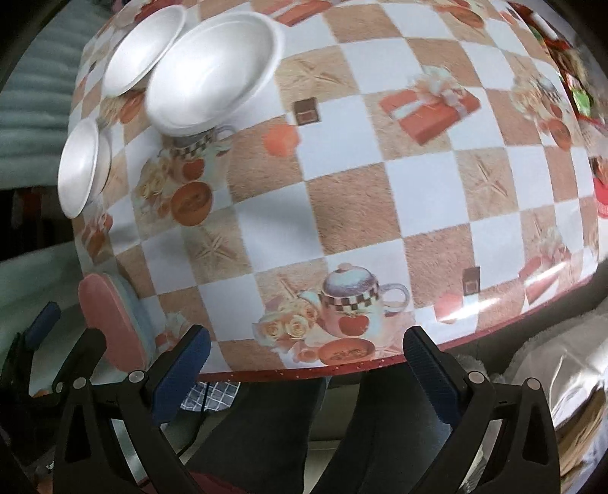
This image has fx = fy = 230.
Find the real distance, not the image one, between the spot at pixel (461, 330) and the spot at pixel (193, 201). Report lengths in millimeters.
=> 322
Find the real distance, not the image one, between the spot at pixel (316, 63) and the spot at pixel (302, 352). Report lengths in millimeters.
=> 301
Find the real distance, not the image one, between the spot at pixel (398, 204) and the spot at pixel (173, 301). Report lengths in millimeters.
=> 279
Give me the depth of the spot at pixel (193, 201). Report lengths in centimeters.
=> 22.4
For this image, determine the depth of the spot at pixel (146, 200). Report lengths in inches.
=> 9.3
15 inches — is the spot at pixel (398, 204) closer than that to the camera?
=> yep
